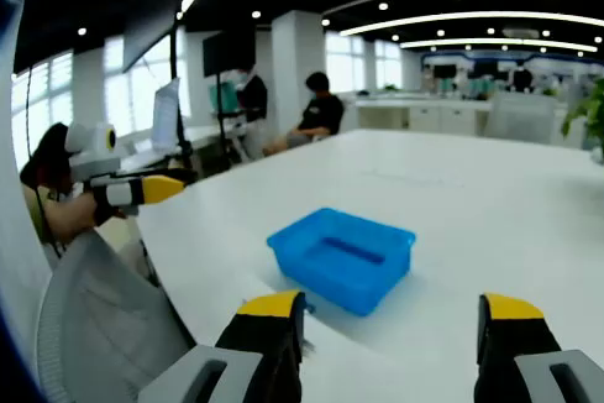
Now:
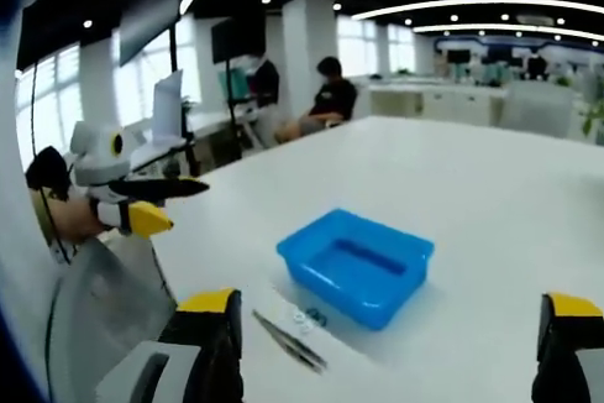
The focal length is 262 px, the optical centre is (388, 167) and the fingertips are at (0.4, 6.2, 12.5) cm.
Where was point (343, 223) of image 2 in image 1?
[331, 220]
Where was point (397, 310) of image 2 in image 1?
[382, 298]
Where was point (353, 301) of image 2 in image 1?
[340, 289]
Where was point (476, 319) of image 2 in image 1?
[459, 305]
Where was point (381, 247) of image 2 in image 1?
[366, 243]
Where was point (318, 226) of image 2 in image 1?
[306, 224]
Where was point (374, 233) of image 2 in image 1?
[360, 228]
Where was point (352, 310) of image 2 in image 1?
[339, 298]
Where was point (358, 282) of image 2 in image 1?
[345, 274]
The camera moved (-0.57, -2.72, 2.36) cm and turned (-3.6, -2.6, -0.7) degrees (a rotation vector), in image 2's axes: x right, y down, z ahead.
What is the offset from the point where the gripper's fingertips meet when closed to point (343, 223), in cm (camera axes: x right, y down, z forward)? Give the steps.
Same point in image 1: (331, 220)
Lens distortion: small
With the camera's turn undone = (331, 220) rotated by (3.6, 2.6, 0.7) degrees = (343, 202)
Shift in y = 202 - 223 = -21 px
Pixels from centre = 202 - 167 = 35 px
Depth = (focal length * move down - pixels from centre * move ahead) / shift = (262 * (-2.72) - 35 * 2.36) / (-21) = (-712.64 - 82.6) / (-21) = -795.24 / (-21) = 37.9 cm
Right of the camera: about -6.7 cm
Down from the camera: about 8.3 cm
Offset = (right, down, depth) - fingertips = (-6.7, 8.3, 37.9) - (0.4, 6.2, 12.5) = (-7.1, 2.1, 25.4) cm
Between the fingers? no
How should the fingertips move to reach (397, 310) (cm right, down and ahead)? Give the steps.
Same point in image 1: (382, 298)
Lens distortion: too large to triangulate
Depth: about 26.5 cm
Right of the camera: about 0.9 cm
Down from the camera: about 16.2 cm
Offset = (right, down, depth) - fingertips = (0.9, 16.2, 26.5) - (0.4, 6.2, 12.5) = (0.5, 10.0, 14.0) cm
Between the fingers? no
